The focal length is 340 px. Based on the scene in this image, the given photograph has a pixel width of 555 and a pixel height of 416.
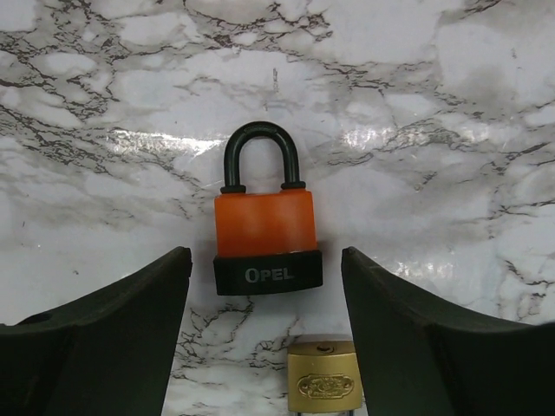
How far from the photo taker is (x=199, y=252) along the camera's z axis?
16.1 centimetres

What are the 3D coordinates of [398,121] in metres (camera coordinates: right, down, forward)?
(0.054, -0.042, 0.155)

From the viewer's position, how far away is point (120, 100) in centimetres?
15.0

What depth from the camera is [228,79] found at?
15.0 centimetres

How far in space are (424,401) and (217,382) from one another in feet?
0.42

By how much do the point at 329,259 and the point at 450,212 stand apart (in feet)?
0.20

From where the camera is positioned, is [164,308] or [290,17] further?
[290,17]

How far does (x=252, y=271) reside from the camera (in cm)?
14.2

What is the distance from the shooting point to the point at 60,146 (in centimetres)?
15.2

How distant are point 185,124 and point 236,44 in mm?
42

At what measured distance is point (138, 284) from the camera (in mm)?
99

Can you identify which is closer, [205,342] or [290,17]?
[290,17]

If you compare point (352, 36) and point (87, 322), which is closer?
point (87, 322)

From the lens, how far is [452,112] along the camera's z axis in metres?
0.15

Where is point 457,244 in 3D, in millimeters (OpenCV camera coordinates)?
(87, 16, 165)

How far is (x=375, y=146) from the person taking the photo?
0.514 ft

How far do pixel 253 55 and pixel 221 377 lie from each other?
0.15m
